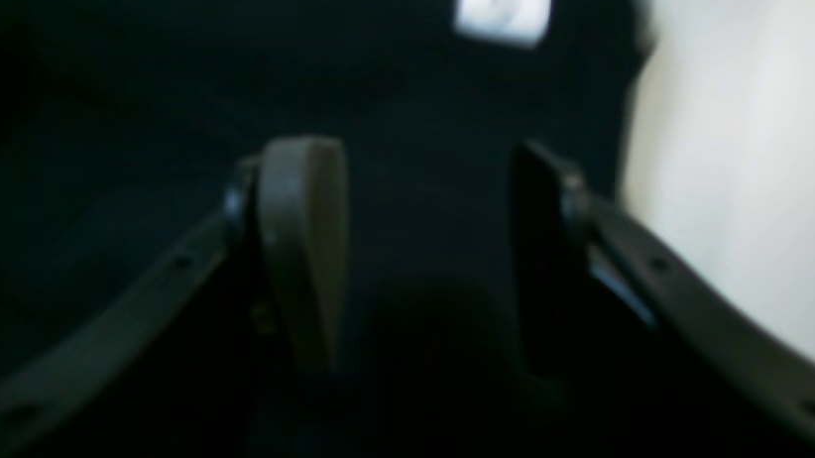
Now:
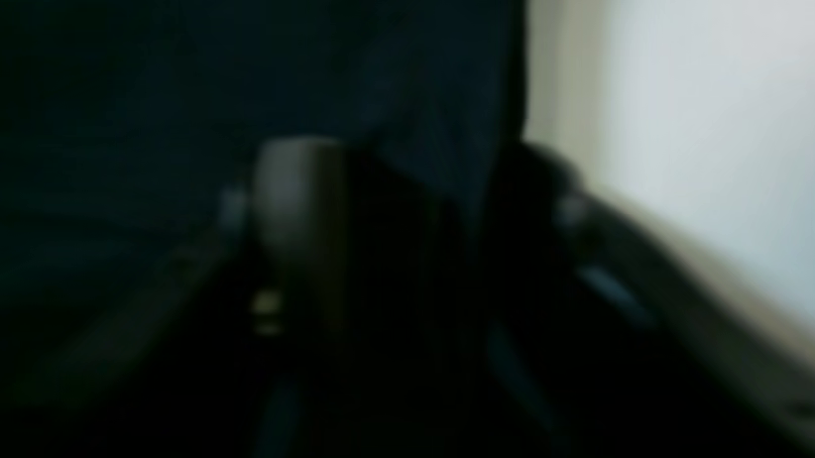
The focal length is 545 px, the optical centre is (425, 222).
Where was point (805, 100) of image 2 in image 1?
[722, 144]
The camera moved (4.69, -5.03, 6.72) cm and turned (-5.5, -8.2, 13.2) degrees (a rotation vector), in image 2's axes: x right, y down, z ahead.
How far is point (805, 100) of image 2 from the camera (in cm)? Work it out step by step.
Match in image 1: (722, 144)
Lens distortion: small
Without the rotation = (722, 144) rotated by (5.5, 8.2, -13.2) degrees = (805, -4)
Shift in y = -4 - 100 = -104 px
Pixels from centre = -4 - 222 = -226 px
Depth = (focal length · move down - pixels from centre · move ahead) / shift = (545 · (-5.03) - (-226) · 6.72) / (-104) = (-2741.35 - (-1518.72)) / (-104) = -1222.63 / (-104) = 11.8 cm
